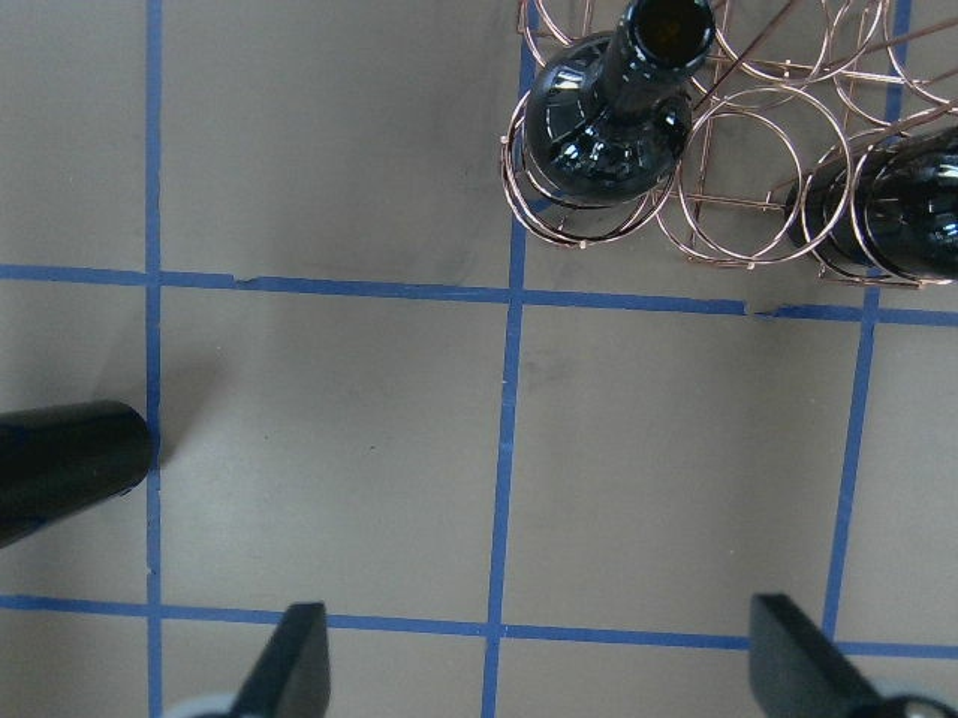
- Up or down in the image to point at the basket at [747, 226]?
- Up
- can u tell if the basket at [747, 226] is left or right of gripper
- Right
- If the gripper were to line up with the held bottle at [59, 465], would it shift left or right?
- Left
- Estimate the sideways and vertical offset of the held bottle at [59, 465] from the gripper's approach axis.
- Left 243 mm; down 25 mm
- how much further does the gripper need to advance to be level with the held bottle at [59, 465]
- 216 mm
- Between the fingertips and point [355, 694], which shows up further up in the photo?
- The fingertips
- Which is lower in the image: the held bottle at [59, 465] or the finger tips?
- The finger tips
